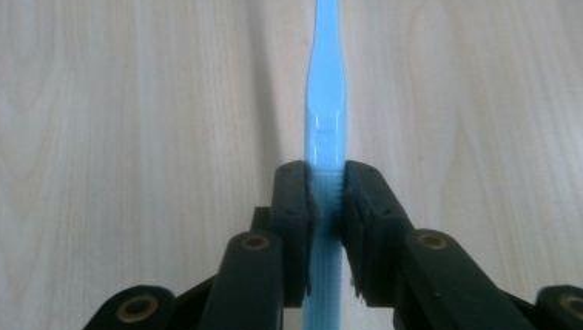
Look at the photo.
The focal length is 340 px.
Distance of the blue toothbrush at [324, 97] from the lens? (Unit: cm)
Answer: Approx. 8.5 centimeters.
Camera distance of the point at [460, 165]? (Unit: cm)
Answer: Approx. 16.5 centimeters.
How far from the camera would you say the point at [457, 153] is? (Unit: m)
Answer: Approx. 0.166 meters.
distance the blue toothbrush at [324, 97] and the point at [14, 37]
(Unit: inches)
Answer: Approx. 7.0 inches.
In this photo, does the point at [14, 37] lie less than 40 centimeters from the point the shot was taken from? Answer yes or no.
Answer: Yes.
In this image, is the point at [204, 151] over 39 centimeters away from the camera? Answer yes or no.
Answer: No.
